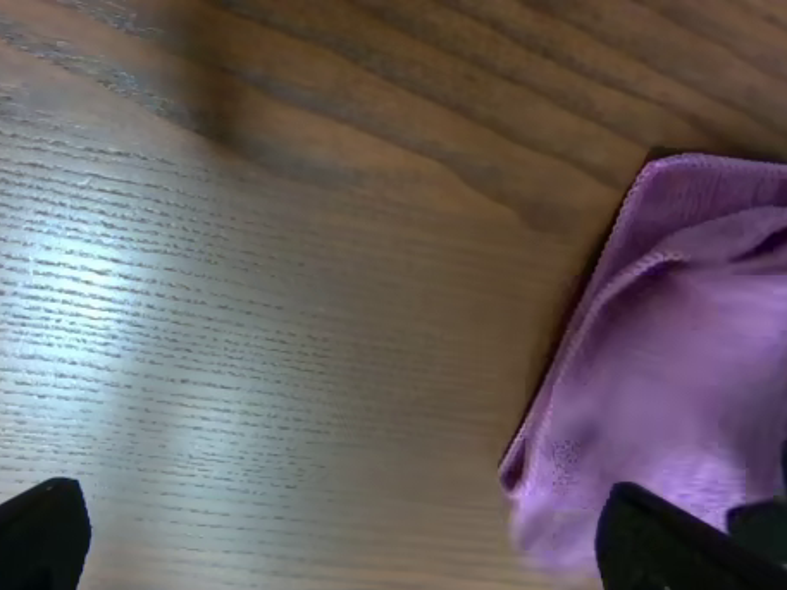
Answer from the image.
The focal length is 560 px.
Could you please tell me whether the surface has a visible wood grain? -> Yes, it does.
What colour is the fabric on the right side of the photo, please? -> The fabric is purple.
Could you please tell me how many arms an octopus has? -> An octopus has eight arms.
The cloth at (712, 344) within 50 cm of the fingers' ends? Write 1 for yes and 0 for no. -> 1
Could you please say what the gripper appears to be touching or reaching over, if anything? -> The folded cloth at the right
